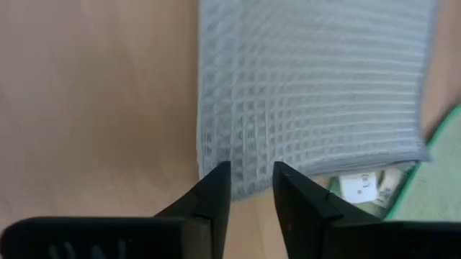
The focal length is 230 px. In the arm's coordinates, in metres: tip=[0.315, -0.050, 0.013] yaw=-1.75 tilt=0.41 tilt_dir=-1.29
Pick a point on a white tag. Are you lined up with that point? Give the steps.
White tag: at (359, 191)
Going straight down, the gripper lands at: (237, 160)
Gap right in the image ≈ 0.095 m
Gap up in the image ≈ -0.035 m
Image right, in the arm's axes = (cos(yaw), sin(yaw)) = (cos(-1.75), sin(-1.75)) = (-0.178, -0.984)
Image up, in the arm's axes = (-sin(yaw), cos(yaw)) = (0.984, -0.178)
Move = gap right × image right + gap up × image up = 0.095 × (-0.178, -0.984) + (-0.035) × (0.984, -0.178) = (-0.051, -0.087) m
New position = tip + move = (0.315, -0.050) + (-0.051, -0.087) = (0.264, -0.137) m
Length of the move = √((-0.051)² + (-0.087)²) = 0.101 m
Lined up (within 0.02 m)? 0.101 ≥ 0.02, so no
